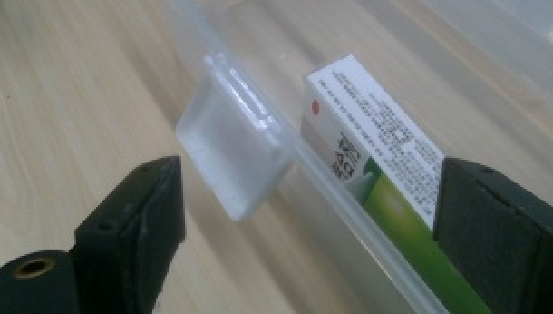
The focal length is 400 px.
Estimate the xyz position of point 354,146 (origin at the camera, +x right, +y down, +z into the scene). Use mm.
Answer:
(35, -5, 177)

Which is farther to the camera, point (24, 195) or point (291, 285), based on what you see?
point (24, 195)

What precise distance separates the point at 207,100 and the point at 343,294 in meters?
0.138

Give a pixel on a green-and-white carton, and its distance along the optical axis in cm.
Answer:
(392, 184), 16.3 cm

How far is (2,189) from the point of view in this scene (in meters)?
0.267

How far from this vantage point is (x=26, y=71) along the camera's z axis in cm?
31.4

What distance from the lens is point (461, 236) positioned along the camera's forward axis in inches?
3.63

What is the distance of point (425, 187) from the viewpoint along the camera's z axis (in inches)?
6.33

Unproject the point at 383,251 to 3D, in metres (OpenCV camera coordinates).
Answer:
(0.041, 0.036, 0.151)

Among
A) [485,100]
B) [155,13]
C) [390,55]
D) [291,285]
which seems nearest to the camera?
[291,285]

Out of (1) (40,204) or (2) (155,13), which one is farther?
(2) (155,13)

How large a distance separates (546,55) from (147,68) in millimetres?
321

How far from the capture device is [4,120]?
293 mm

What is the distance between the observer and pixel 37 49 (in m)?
0.325

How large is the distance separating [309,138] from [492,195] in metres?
0.139

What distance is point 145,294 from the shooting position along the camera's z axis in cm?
7.5

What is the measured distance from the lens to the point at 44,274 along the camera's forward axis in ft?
0.203

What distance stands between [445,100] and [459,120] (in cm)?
1.9
